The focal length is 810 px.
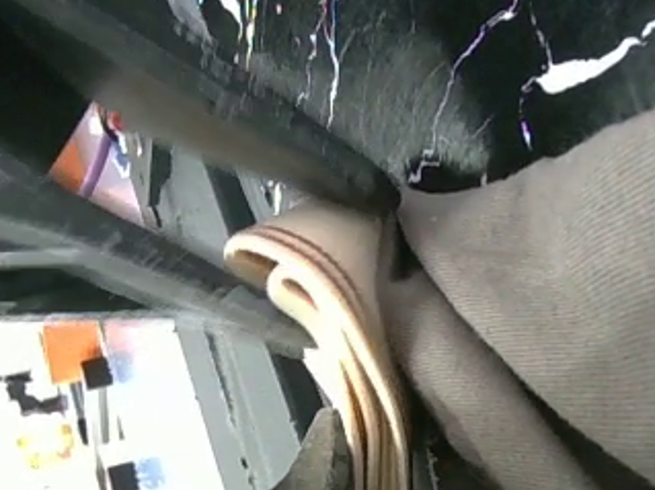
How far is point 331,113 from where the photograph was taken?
0.598 feet

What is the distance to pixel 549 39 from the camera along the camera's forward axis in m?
0.110

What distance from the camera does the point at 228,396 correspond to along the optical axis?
31.1 cm

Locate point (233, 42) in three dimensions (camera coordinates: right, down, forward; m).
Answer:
(-0.027, -0.058, 0.242)

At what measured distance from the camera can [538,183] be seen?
0.353ft

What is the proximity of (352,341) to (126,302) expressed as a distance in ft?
0.175

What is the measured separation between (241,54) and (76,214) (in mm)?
130

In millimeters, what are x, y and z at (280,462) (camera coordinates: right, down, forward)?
(-16, 73, 266)

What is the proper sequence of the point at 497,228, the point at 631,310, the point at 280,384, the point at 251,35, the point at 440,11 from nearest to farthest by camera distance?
1. the point at 631,310
2. the point at 497,228
3. the point at 440,11
4. the point at 251,35
5. the point at 280,384

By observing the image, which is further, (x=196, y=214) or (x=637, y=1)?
(x=196, y=214)

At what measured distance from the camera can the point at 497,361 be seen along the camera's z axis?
0.372ft

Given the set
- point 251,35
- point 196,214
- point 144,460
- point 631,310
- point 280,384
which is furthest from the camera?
point 144,460

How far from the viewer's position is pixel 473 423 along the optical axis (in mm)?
111

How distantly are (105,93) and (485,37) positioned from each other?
0.068m

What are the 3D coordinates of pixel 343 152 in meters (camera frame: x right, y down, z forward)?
(0.003, -0.014, 0.127)

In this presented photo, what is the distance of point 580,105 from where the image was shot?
10.6cm

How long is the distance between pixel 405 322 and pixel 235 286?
26 millimetres

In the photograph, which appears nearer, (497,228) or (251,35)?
(497,228)

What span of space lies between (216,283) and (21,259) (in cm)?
3.5

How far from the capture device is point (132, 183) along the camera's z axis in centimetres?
43.2

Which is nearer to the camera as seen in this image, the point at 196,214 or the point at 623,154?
the point at 623,154

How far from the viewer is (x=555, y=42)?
0.108 m

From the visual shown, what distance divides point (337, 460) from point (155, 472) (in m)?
0.508
